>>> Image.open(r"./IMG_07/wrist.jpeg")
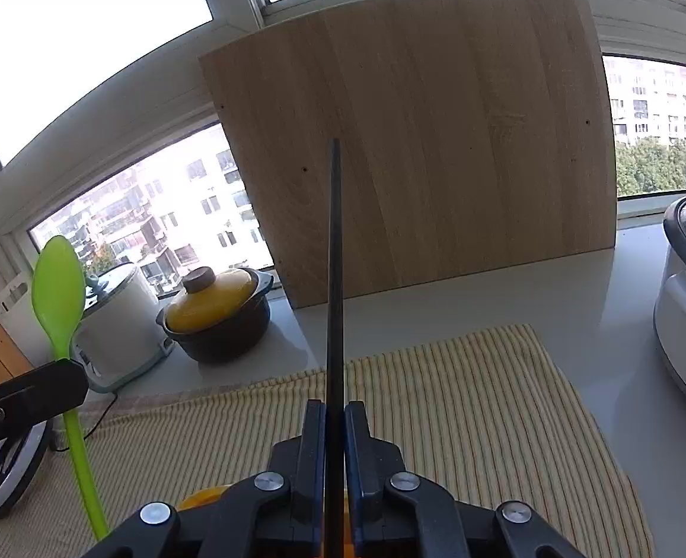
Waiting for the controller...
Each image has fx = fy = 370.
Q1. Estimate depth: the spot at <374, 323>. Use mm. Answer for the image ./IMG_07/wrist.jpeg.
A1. The estimated depth of the spot at <374, 323> from the camera is 495 mm.

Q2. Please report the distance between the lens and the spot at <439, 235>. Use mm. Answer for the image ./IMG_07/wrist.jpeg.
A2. The spot at <439, 235> is at a depth of 511 mm.

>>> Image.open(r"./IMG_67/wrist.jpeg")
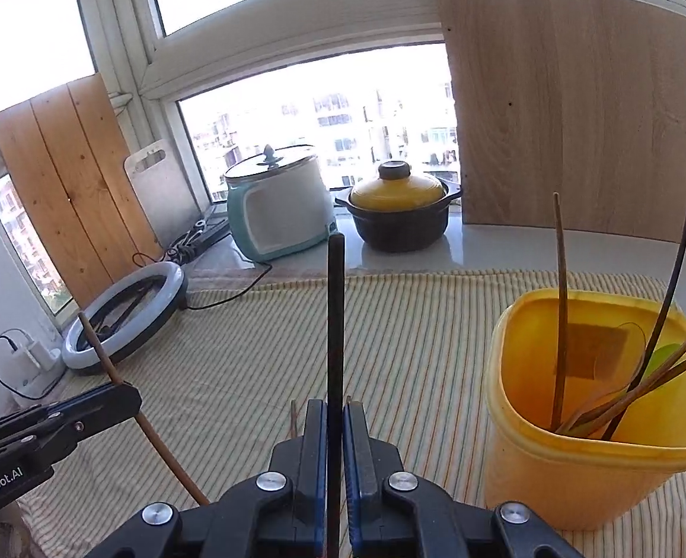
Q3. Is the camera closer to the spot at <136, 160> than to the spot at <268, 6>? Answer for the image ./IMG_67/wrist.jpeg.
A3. Nope

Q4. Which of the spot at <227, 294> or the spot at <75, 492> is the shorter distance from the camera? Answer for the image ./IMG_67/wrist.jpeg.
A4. Between the spot at <227, 294> and the spot at <75, 492>, the one closer to the camera is the spot at <75, 492>.

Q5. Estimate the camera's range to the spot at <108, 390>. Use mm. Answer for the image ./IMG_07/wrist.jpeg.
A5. The estimated depth of the spot at <108, 390> from the camera is 496 mm.

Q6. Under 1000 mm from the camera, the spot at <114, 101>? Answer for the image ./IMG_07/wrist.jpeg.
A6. Yep

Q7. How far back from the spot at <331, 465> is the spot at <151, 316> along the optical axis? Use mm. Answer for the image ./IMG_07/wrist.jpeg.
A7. The distance from the camera to the spot at <151, 316> minus the distance to the spot at <331, 465> comes out to 451 mm.

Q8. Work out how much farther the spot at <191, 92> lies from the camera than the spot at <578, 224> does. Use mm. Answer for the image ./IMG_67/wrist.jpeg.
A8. The front-to-back separation from the spot at <578, 224> back to the spot at <191, 92> is 156 mm.

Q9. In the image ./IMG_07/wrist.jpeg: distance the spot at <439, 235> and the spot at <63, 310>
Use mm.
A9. Between the spot at <439, 235> and the spot at <63, 310>, the distance is 476 mm.

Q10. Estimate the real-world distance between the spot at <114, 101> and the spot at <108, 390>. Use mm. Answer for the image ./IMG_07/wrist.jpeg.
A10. Measured point to point, the spot at <114, 101> and the spot at <108, 390> are 479 mm apart.

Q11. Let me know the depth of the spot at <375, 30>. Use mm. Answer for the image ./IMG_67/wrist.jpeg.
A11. The spot at <375, 30> sits 502 mm from the camera.

